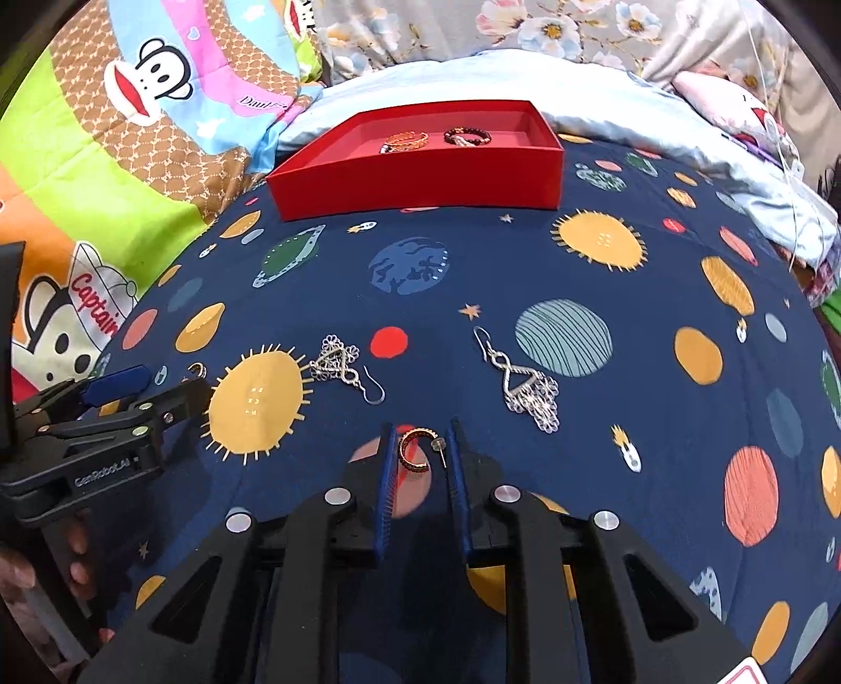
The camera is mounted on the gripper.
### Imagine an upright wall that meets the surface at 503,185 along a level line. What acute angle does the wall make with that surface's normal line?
Roughly 89°.

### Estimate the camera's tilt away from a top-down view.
Roughly 39°.

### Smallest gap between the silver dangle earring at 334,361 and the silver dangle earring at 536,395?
Roughly 4.8 centimeters.

